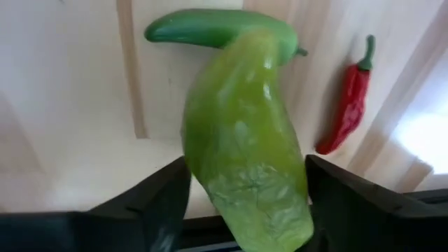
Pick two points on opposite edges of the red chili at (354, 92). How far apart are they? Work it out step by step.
True span ≈ 6.1 cm
Endpoints: (331, 153), (374, 40)
Apparent span = sqrt((374 - 331)^2 + (153 - 40)^2) = 121 px
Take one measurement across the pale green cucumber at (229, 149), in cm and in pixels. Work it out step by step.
True span ≈ 3.8 cm
Endpoints: (185, 159), (296, 135)
Apparent span = sqrt((296 - 185)^2 + (159 - 135)^2) = 114 px
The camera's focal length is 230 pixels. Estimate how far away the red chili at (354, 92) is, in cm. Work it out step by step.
Distance from the camera = focal length * true span / apparent span = 230 * 6.1 / 121 = 11.6 cm
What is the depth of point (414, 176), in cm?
18.2
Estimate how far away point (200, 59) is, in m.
0.09
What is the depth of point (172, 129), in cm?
10.8
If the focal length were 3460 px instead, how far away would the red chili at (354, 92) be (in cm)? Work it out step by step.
Distance from the camera = focal length * true span / apparent span = 3460 * 6.1 / 121 = 174.4 cm
